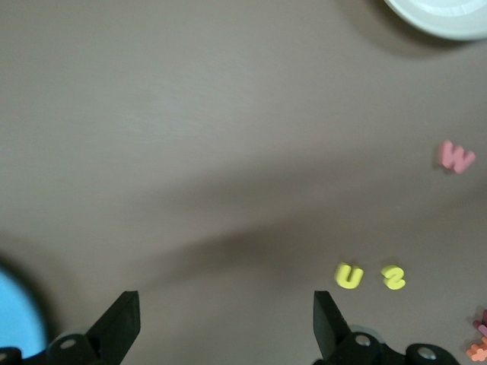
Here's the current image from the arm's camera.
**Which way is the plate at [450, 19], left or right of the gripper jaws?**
right

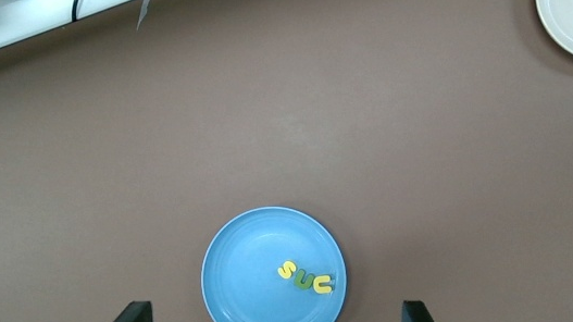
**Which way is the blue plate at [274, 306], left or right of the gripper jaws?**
left

